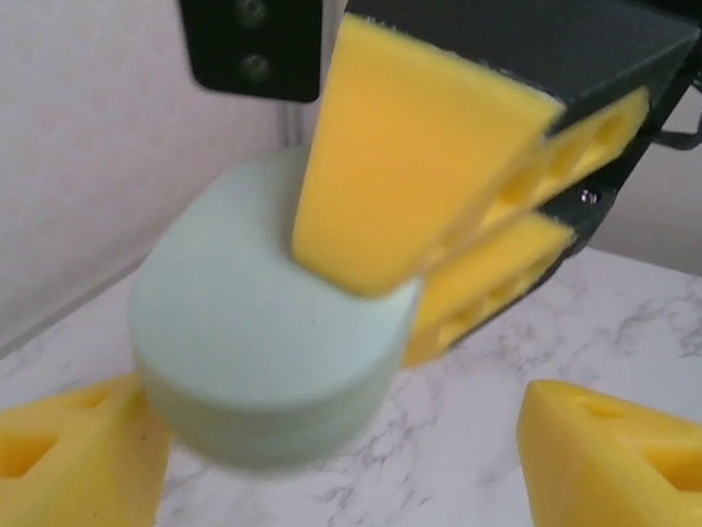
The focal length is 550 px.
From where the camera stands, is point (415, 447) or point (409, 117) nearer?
point (409, 117)

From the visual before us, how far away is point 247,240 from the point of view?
0.085 metres

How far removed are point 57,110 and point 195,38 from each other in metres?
0.471

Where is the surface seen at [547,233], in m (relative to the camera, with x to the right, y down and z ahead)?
(0.042, -0.007, 0.119)

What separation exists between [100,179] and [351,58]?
61.1cm

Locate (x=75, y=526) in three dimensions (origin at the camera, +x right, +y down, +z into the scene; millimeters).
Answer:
(-32, 30, 63)

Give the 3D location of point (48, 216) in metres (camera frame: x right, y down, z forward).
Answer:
(-0.321, -0.050, 0.572)

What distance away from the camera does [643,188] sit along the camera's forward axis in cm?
66.5

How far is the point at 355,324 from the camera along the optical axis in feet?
0.252

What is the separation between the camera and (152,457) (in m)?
0.085

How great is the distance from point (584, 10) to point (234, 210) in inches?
2.56

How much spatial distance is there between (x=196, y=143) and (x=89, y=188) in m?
0.169

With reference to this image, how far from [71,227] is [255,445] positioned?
61.0 centimetres

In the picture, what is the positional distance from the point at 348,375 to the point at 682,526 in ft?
0.126

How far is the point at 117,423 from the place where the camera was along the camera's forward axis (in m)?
0.074

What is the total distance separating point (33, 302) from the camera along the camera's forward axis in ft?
1.929

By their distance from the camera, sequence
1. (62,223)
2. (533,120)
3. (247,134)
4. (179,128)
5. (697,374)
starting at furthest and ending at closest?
(247,134) > (179,128) > (62,223) > (697,374) > (533,120)

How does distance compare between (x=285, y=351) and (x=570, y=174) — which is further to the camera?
(x=570, y=174)

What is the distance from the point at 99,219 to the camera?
631 mm

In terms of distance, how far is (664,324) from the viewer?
552 mm

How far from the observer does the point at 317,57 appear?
0.509 feet

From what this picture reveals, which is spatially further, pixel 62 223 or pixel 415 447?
pixel 62 223

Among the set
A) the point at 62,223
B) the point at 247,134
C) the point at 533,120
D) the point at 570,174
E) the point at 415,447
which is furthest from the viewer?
the point at 247,134
